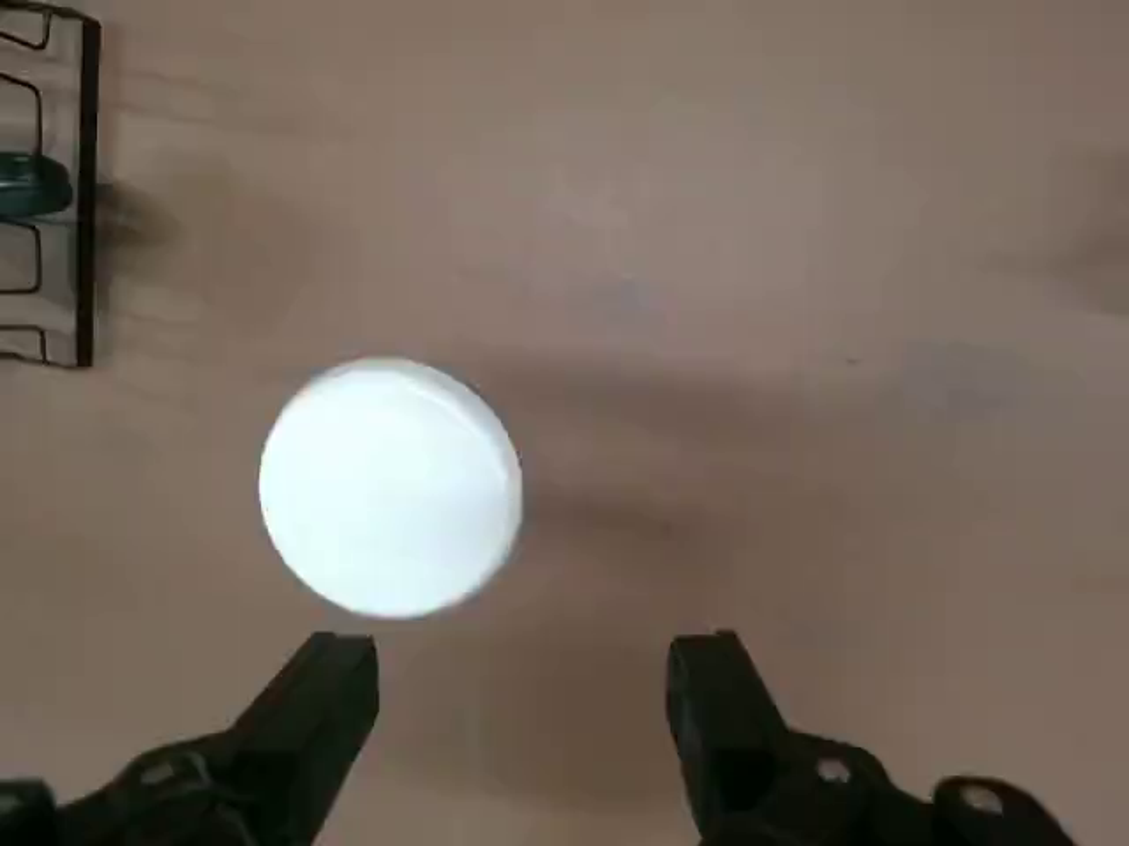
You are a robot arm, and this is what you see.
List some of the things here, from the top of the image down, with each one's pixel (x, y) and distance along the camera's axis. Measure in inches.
black wire rack: [37, 191], 14.6 in
white round lid: [390, 489], 17.2 in

